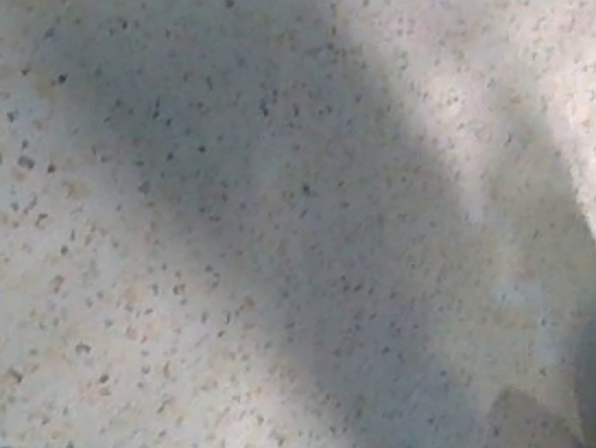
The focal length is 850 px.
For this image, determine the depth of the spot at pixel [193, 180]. I'd estimate 26.5 cm.
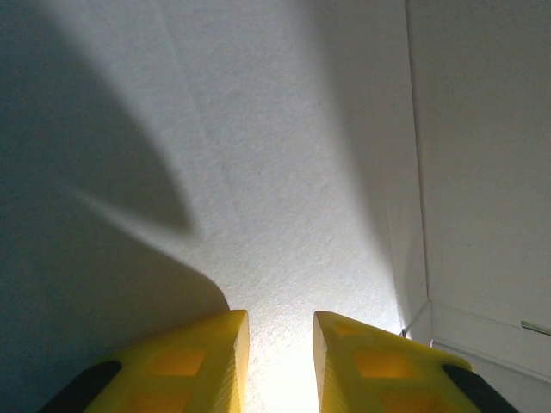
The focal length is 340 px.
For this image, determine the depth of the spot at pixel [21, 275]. I'd estimate 5.8 cm.
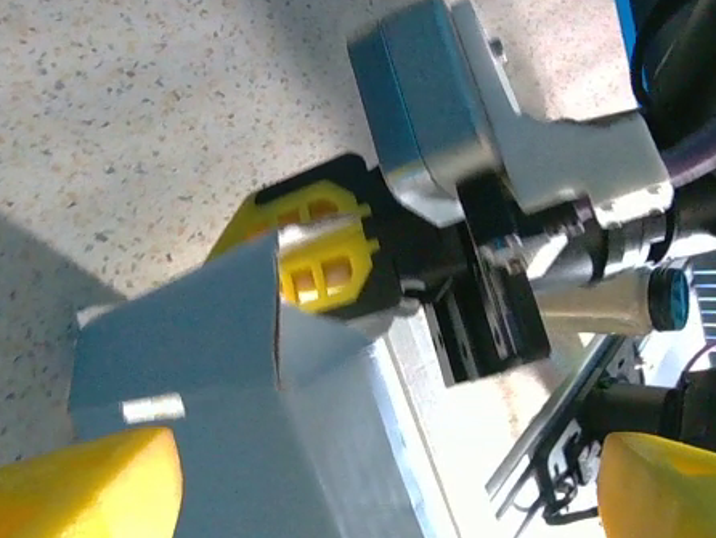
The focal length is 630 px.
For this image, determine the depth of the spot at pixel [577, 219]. I'd estimate 12.5 cm.
